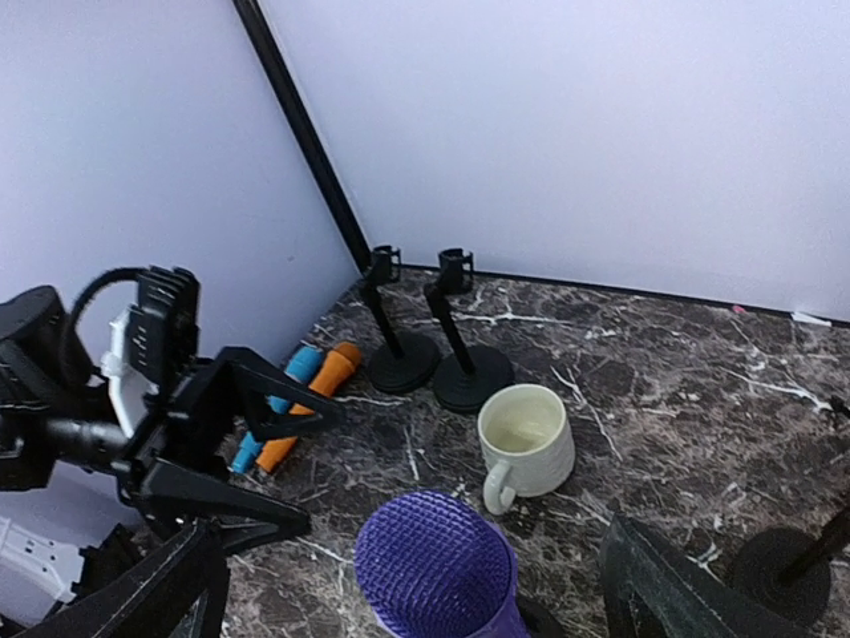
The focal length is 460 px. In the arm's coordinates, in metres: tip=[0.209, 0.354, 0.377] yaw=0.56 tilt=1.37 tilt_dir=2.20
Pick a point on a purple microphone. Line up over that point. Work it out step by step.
Purple microphone: at (434, 568)
Spot straight below the gripper: (443, 584)
Error right in the image: about -0.002 m
Error up in the image: about 0.005 m
Image right, in the arm's axes = (cos(yaw), sin(yaw)) = (cos(0.56), sin(0.56)) = (0.847, 0.531)
Image up, in the arm's axes = (-sin(yaw), cos(yaw)) = (-0.531, 0.847)
Move = error right * image right + error up * image up = -0.002 * (0.847, 0.531) + 0.005 * (-0.531, 0.847) = (-0.004, 0.003) m
Target = tip + move = (0.209, 0.354) + (-0.004, 0.003) = (0.205, 0.357) m
Length of the move = sqrt((-0.004)^2 + 0.003^2) = 0.005 m
Lined up before moving (within 0.02 m)? 0.005 < 0.02, so yes
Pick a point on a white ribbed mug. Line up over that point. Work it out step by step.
White ribbed mug: at (523, 425)
Spot straight below the gripper: (443, 584)
Error right in the image: about 0.025 m
Error up in the image: about 0.273 m
Image right, in the arm's axes = (cos(yaw), sin(yaw)) = (cos(0.56), sin(0.56)) = (0.847, 0.531)
Image up, in the arm's axes = (-sin(yaw), cos(yaw)) = (-0.531, 0.847)
Move = error right * image right + error up * image up = 0.025 * (0.847, 0.531) + 0.273 * (-0.531, 0.847) = (-0.124, 0.245) m
Target = tip + move = (0.209, 0.354) + (-0.124, 0.245) = (0.085, 0.599) m
Length of the move = sqrt((-0.124)^2 + 0.245^2) = 0.275 m
Lined up before moving (within 0.02 m)? 0.275 >= 0.02, so no
